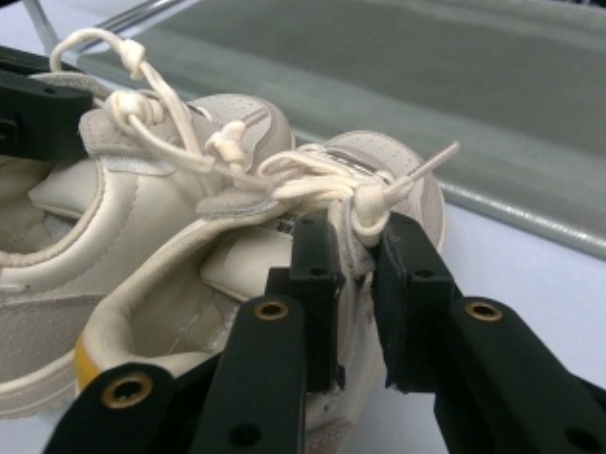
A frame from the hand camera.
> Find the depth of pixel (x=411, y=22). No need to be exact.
That's 341 millimeters.
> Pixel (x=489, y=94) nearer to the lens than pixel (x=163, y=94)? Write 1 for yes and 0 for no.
0
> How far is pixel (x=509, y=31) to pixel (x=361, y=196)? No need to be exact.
Roughly 314 millimeters.
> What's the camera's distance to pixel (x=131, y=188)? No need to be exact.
It's roughly 96 millimeters from the lens.
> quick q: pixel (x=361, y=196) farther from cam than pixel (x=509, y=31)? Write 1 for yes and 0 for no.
0
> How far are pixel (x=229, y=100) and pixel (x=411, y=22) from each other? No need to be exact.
267 millimeters or so.
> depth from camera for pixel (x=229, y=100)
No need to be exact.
Looks like 137 millimeters.
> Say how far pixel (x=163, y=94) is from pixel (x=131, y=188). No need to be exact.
Roughly 30 millimeters in a straight line.
